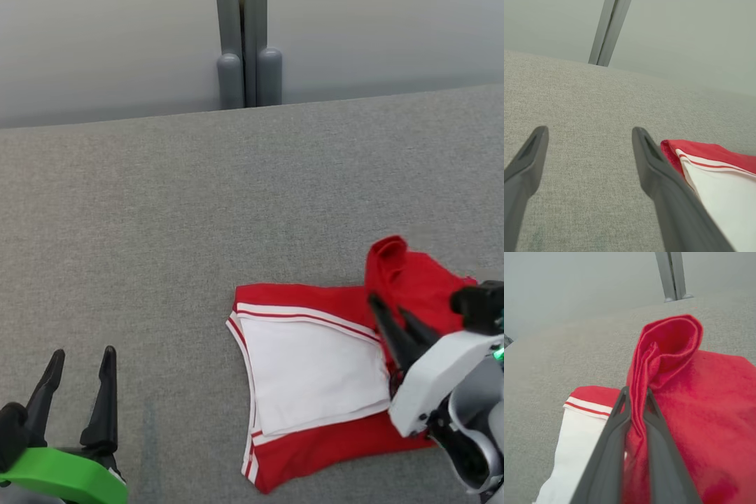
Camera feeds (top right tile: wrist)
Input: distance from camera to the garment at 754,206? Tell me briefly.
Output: Roughly 24.9 cm from the viewpoint.
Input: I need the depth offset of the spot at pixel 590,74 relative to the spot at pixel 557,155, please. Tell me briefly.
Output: It's 16.7 cm deeper.
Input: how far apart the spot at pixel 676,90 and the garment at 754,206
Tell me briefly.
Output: Close to 25.0 cm.
